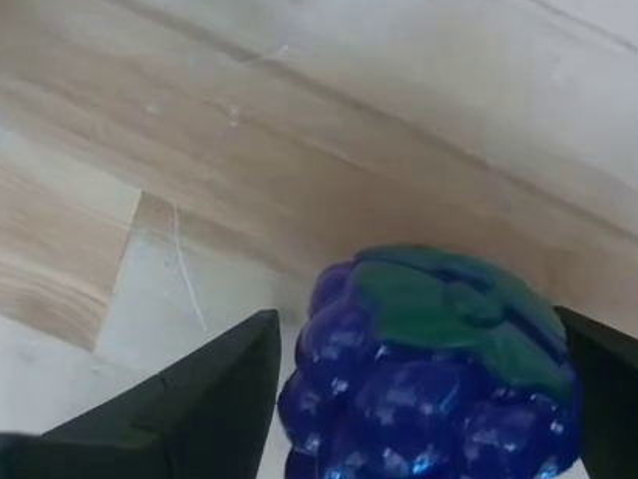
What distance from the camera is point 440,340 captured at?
69 mm

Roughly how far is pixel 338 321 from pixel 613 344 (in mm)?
47

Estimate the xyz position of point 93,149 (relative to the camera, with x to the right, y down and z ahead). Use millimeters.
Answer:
(-47, -19, 110)

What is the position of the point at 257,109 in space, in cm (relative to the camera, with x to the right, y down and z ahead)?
(-1.2, -2.6, 10.2)

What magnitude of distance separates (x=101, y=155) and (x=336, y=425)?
0.075 meters

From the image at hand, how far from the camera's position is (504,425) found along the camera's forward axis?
67mm

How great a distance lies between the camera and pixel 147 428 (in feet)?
0.201

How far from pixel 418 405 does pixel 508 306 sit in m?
0.022

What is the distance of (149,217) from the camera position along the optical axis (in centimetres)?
11.3

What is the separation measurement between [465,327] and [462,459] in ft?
0.059

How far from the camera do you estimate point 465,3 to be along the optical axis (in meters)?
0.091

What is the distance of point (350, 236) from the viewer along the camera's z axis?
10.7 cm

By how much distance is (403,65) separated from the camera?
0.095 meters

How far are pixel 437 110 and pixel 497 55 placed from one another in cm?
1.5

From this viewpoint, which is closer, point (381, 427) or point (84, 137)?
point (381, 427)

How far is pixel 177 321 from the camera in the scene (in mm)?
119

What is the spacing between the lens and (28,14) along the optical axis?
103 millimetres

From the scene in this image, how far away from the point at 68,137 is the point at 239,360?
0.063m

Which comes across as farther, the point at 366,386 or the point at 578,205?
the point at 578,205

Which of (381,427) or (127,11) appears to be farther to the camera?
(127,11)

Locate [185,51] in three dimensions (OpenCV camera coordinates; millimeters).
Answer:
(-26, -37, 101)
